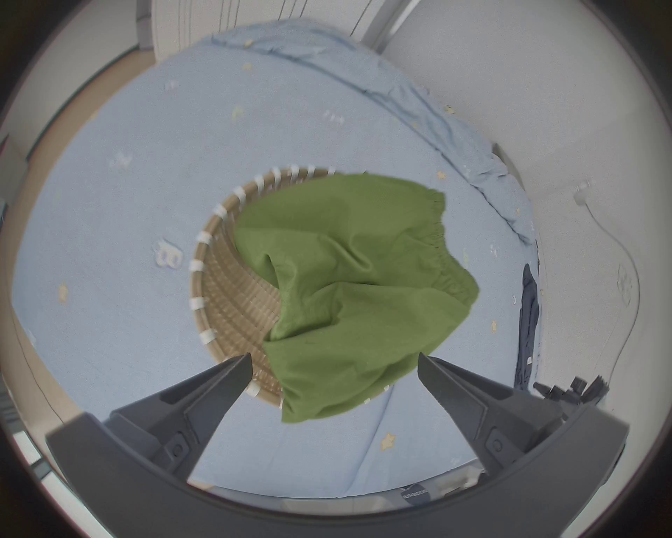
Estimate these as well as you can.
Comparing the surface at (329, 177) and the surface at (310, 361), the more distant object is the surface at (329, 177).
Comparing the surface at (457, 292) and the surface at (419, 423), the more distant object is the surface at (419, 423).
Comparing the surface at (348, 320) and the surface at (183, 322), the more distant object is the surface at (183, 322).
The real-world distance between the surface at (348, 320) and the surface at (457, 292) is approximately 14 centimetres.
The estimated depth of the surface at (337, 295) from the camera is 15 centimetres.
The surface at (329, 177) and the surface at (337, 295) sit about 13 centimetres from each other.
